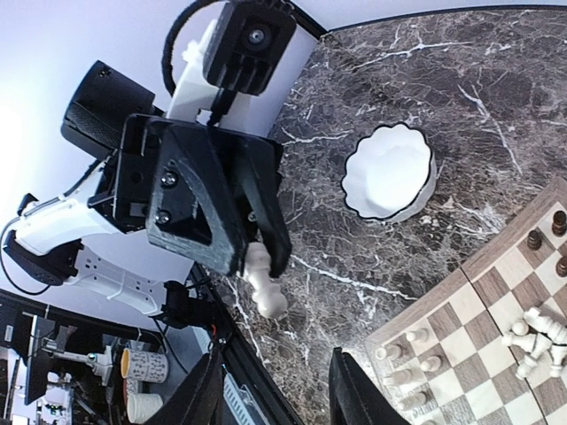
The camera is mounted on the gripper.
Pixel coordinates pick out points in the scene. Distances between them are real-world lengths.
<question>How much is the distance from pixel (397,260) to pixel (91,221)? Use a full sentence.</question>
<answer>Measured point to point, pixel (397,260) and pixel (91,221) are 14.2 in apart.</answer>
<question>How much is the distance from pixel (73,262) to pixel (480,327)? Use a full sentence.</question>
<answer>Measured point to point, pixel (73,262) and pixel (480,327) are 20.9 in apart.</answer>
<question>How much is the distance from pixel (91,359) to pixel (58,205)? Use a full sentence.</question>
<answer>Measured point to point, pixel (91,359) and pixel (58,205) are 48.6 in apart.</answer>
<question>Depth ordering question: pixel (73,262) in front of pixel (58,205) relative to the camera?</question>
<answer>no</answer>
<question>Tell me how far into the scene pixel (91,221) sits, measured from the camera. Use a full sentence.</question>
<answer>Relative to the camera, pixel (91,221) sits at a depth of 11.1 in.</answer>
